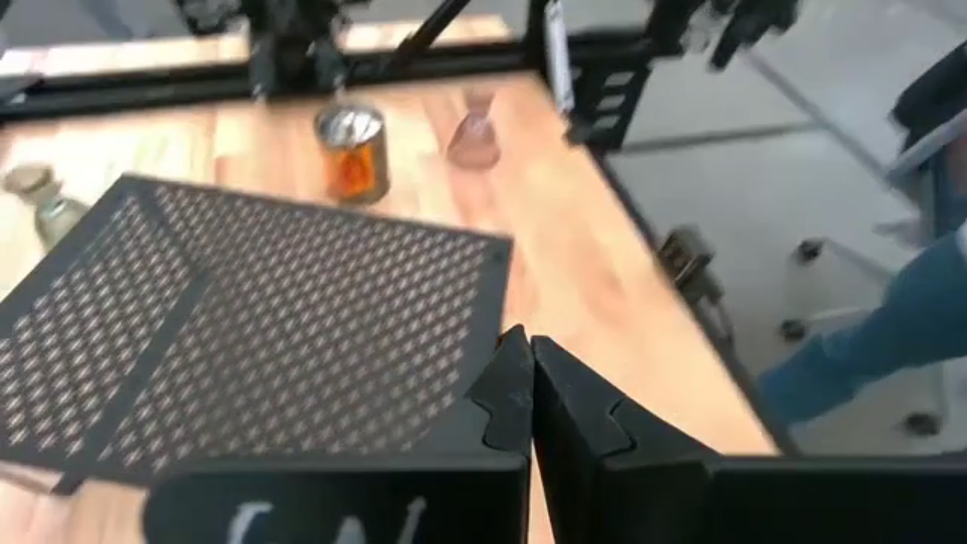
Operator: What lateral offset separates the black perforated tray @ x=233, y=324 from the gripper's fingertips?
Robot: 17.6 centimeters left
Operator: How much approach distance remains between the fingertips and the black perforated tray?
Robot: Approximately 19.0 centimeters
